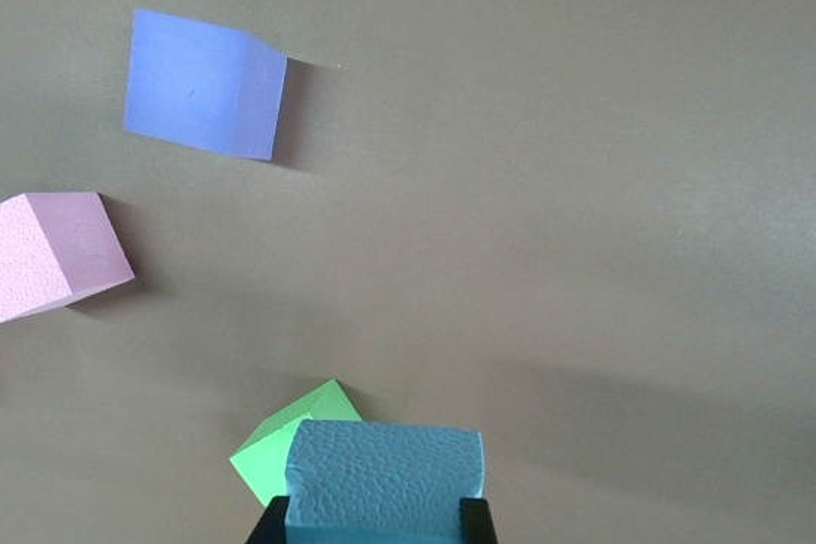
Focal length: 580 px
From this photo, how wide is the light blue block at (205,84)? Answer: 0.079 m
